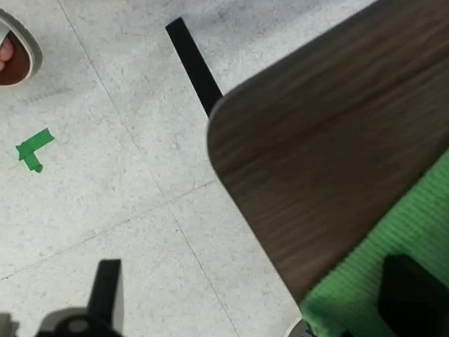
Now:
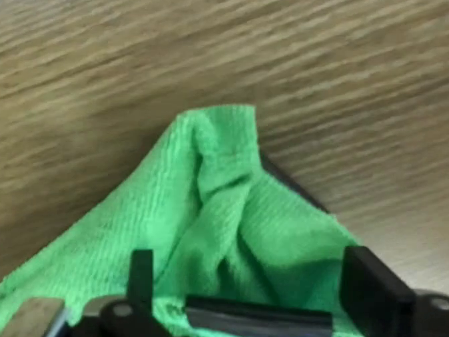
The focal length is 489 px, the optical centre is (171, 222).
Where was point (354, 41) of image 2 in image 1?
out of view
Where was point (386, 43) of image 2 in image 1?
out of view
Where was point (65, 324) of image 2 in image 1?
on the gripper
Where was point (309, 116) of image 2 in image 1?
out of view
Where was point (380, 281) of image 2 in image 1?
on the gripper
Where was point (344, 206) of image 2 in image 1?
out of view
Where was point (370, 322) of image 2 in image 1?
on the gripper
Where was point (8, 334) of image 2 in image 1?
on the gripper
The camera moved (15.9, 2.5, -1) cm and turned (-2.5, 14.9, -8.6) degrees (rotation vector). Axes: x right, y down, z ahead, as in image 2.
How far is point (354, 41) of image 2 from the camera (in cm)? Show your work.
Match in image 1: out of view, so can't triangulate
Estimated depth ≈ 17.9 cm
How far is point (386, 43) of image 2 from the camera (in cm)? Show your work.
Match in image 1: out of view, so can't triangulate
Estimated depth ≈ 18.0 cm
